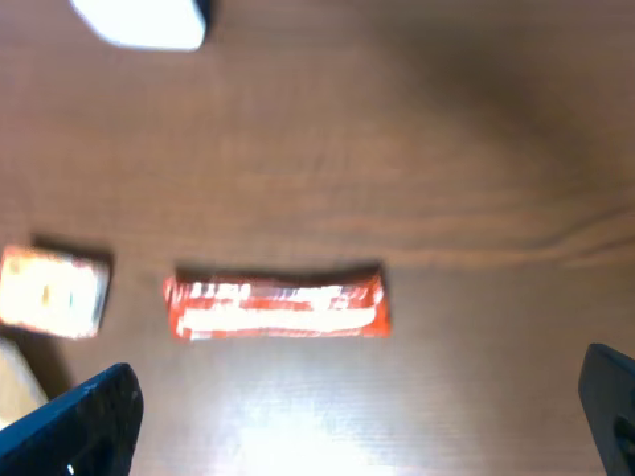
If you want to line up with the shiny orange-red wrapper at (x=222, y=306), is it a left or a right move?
Left.
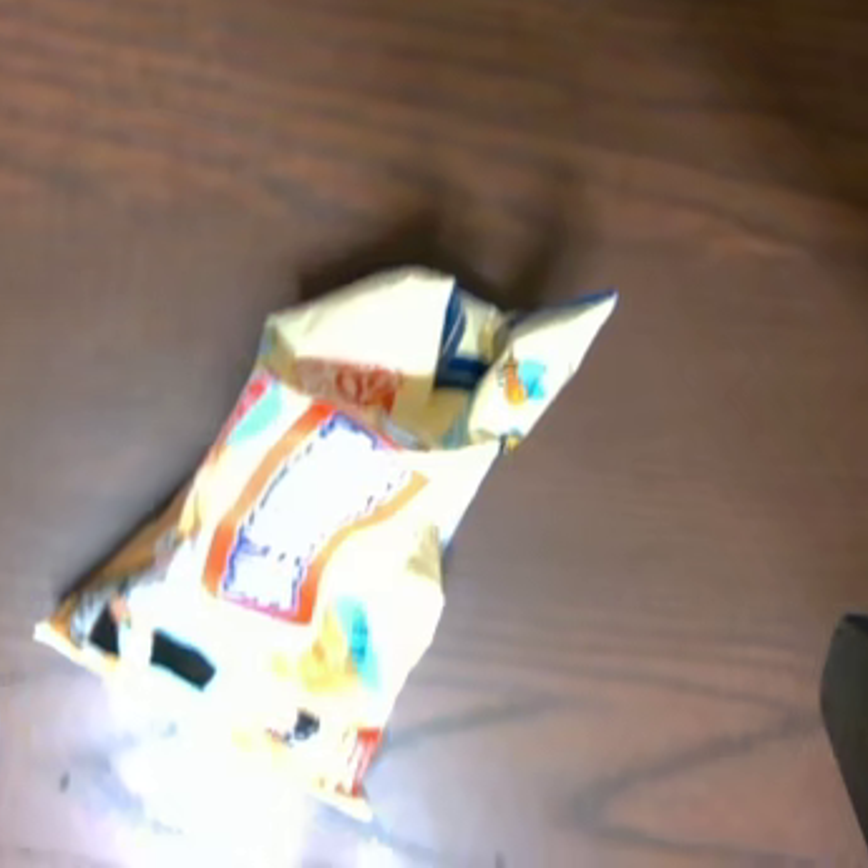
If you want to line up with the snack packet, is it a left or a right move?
Left.
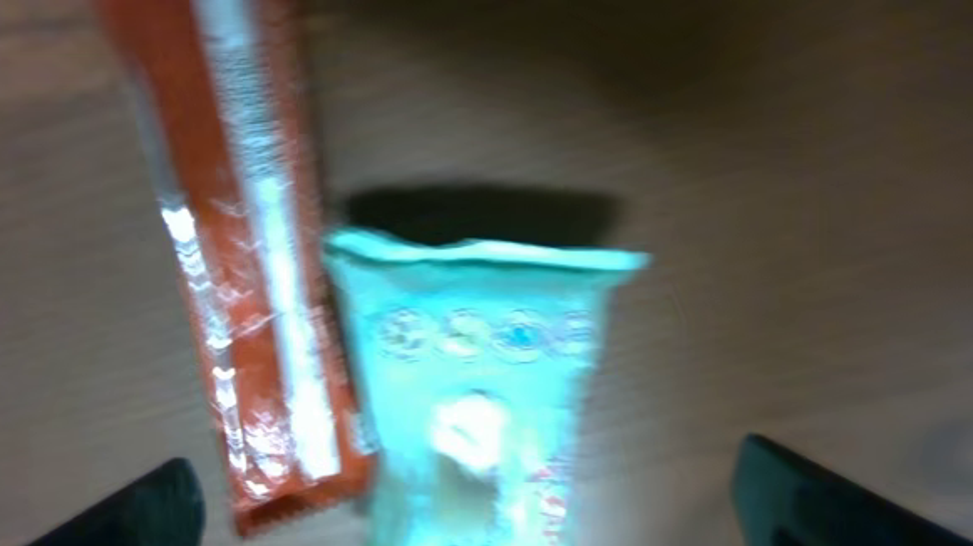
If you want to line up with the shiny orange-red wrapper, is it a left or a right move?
Left.
